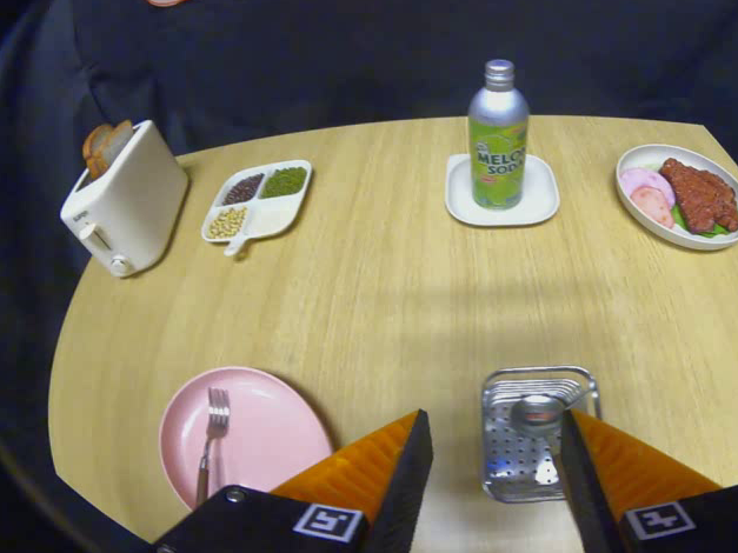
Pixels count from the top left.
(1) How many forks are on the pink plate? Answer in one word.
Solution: One
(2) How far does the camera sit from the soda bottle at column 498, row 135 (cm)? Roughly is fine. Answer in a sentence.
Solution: Its depth is about 33 centimeters.
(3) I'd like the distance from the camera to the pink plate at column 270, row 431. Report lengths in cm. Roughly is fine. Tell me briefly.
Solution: 33 centimeters from the camera.
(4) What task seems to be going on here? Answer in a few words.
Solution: Picking up a metal utensil
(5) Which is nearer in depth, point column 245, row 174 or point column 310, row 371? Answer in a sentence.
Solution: It looks like point column 310, row 371 is nearer.
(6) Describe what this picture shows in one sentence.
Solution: A gripper with orange-lined fingers reaches over a wooden table set with a toaster, a divided dish, a melon soda bottle, a plate of food, a pink plate and a metal tray.
